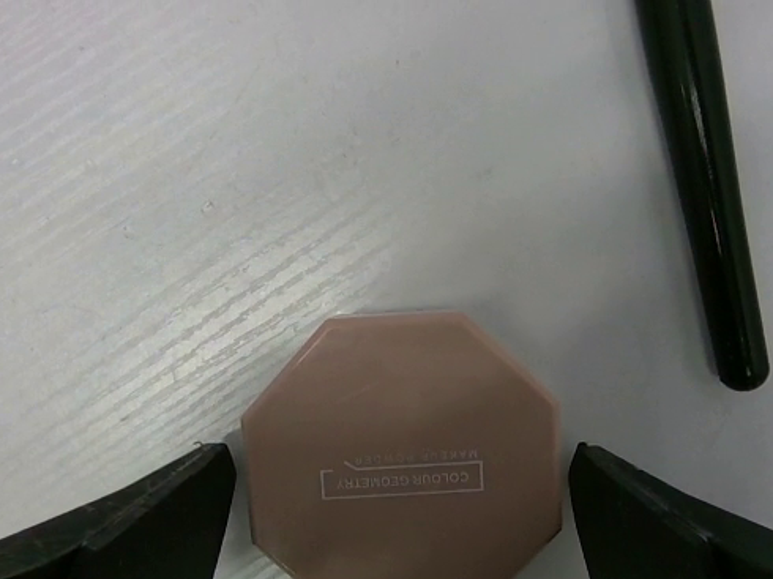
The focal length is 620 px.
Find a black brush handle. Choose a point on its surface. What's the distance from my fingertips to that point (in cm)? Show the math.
Where the fingertips would meet: at (398, 460), depth ≈ 14.9 cm
Black brush handle: at (707, 186), depth ≈ 13.4 cm
Forward = object depth - fingertip depth = 13.4 - 14.9 = -1.5 cm
Right of the fingertips ≈ 6.7 cm
Down from the fingertips ≈ -6.1 cm
Straight-line distance = √(forward² + right² + down²) = √((-1.5)² + 6.7² + (-6.1)²) = 9.2 cm
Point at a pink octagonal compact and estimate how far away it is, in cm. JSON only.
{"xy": [404, 527], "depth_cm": 12.4}
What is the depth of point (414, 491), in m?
0.123
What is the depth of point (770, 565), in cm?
7.5
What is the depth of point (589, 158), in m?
0.141
